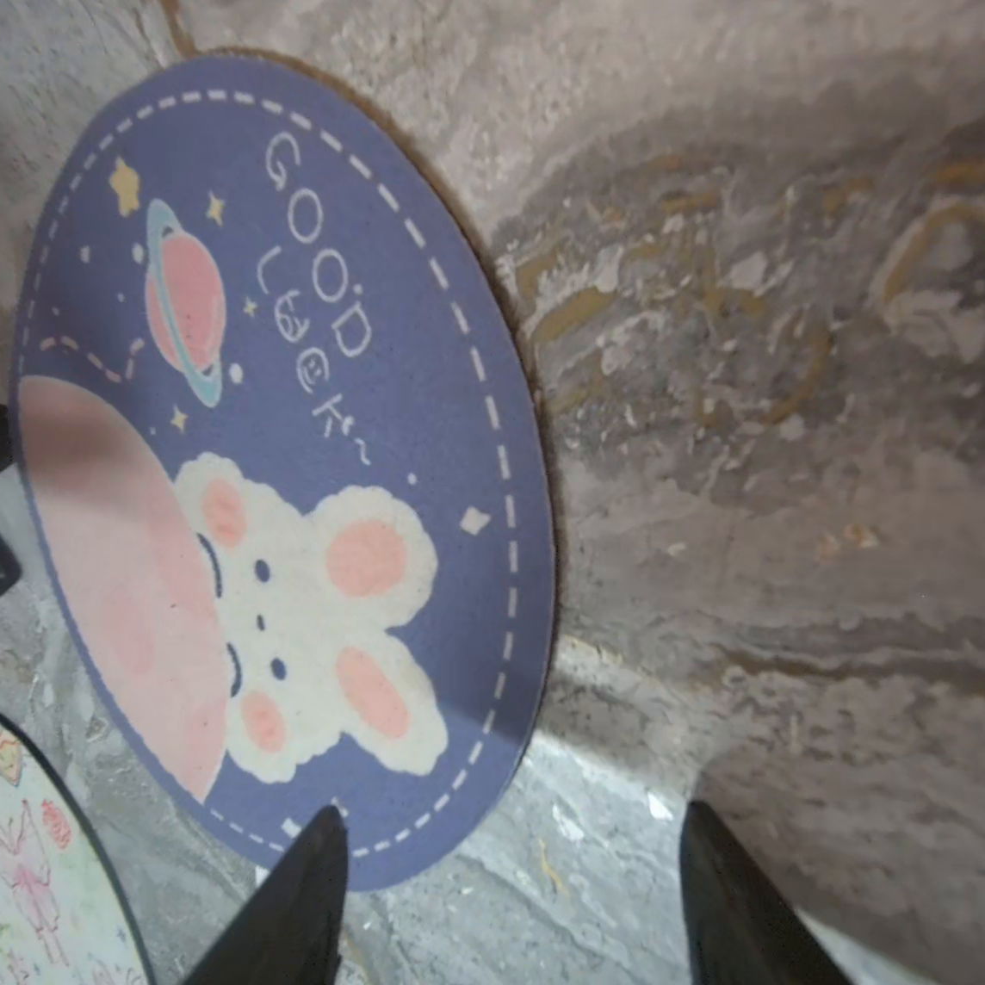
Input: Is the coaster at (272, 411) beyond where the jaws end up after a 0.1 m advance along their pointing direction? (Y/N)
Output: N
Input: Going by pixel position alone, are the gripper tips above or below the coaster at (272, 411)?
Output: below
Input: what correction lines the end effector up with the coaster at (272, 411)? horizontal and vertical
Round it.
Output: 0.05 m to the left, 0.05 m up
